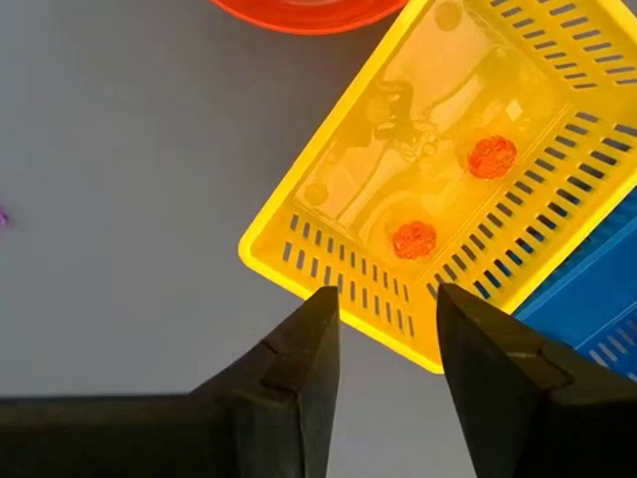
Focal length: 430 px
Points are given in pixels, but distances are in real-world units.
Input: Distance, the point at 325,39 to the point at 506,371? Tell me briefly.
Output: Roughly 0.168 m in a straight line.
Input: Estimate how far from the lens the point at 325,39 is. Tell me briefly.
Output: 0.191 m, roughly.
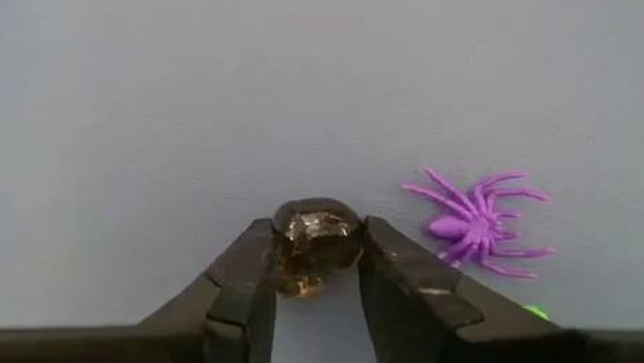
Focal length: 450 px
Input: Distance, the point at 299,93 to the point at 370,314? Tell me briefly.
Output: Roughly 0.055 m in a straight line.
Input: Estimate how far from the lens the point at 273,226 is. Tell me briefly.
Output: 0.099 m, roughly.
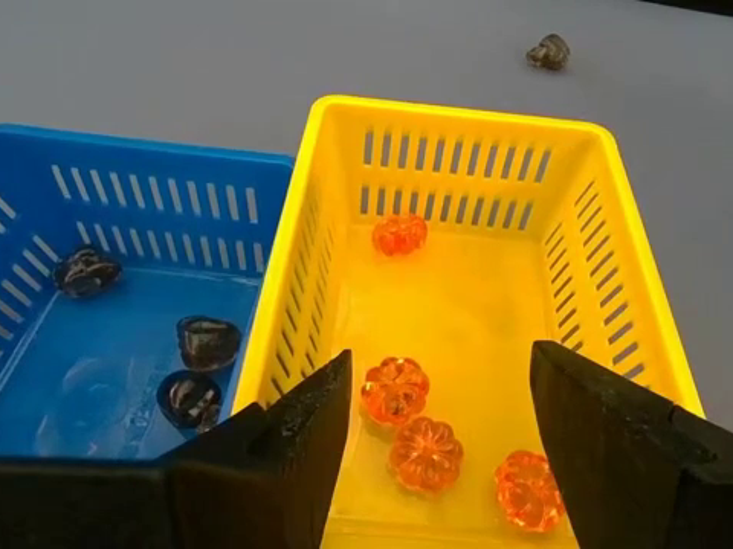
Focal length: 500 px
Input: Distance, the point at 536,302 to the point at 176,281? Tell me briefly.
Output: Roughly 0.146 m in a straight line.
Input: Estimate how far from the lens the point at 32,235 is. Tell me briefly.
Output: 0.186 m, roughly.
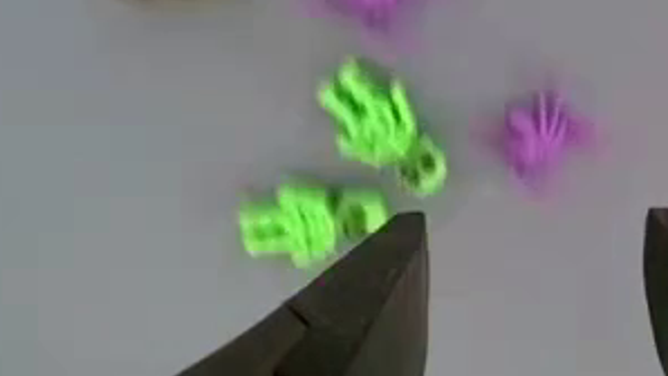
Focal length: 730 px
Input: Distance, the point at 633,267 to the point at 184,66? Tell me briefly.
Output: Roughly 0.121 m in a straight line.
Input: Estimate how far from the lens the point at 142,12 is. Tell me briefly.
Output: 0.166 m, roughly.
